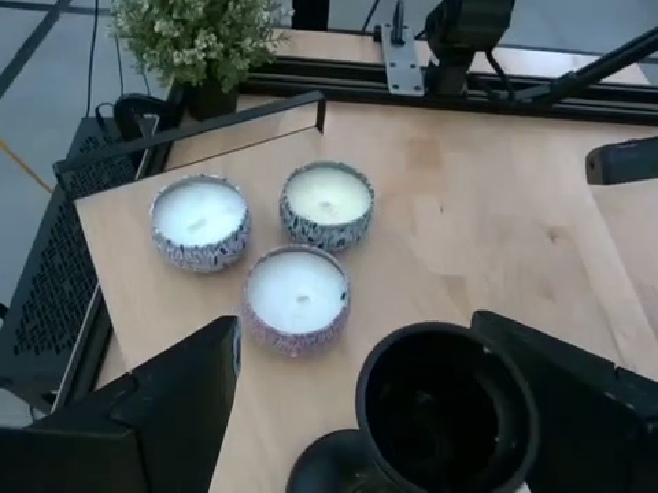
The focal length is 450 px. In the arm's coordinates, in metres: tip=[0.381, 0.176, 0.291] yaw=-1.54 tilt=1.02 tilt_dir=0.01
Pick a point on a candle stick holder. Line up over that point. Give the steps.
Candle stick holder: pixel (199, 211)
Where the gripper would land: (320, 460)
Gap right in the picture ≈ -0.076 m
Gap up in the picture ≈ 0.135 m
Picture right, in the arm's axes = (cos(yaw), sin(yaw)) = (cos(-1.54), sin(-1.54)) = (0.031, -1.000)
Picture up, in the arm's axes = (-sin(yaw), cos(yaw)) = (1.000, 0.031)
Move = gap right * picture right + gap up * picture up = -0.076 * (0.031, -1.000) + 0.135 * (1.000, 0.031) = (0.133, 0.080) m
Goal = tip + move = (0.381, 0.176) + (0.133, 0.080) = (0.514, 0.256) m
Length of the move = sqrt(0.133^2 + 0.080^2) = 0.155 m
Already lined up (within 0.02 m)? 0.155 >= 0.02, so no
